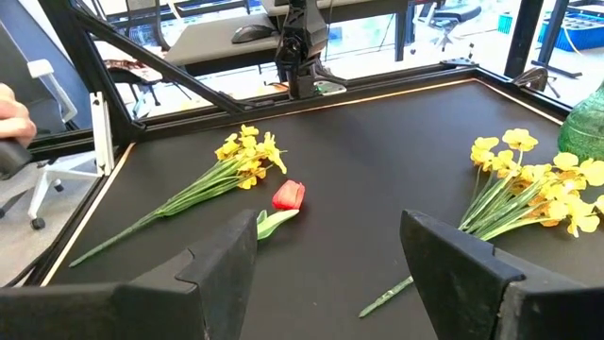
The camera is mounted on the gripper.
Q1. For someone looking through this camera's viewfinder, is the green vase on their right or left?
A1. right

Q2. Of the two sideways gaps around the green vase, is the gap to the left border the larger one?
A2. yes

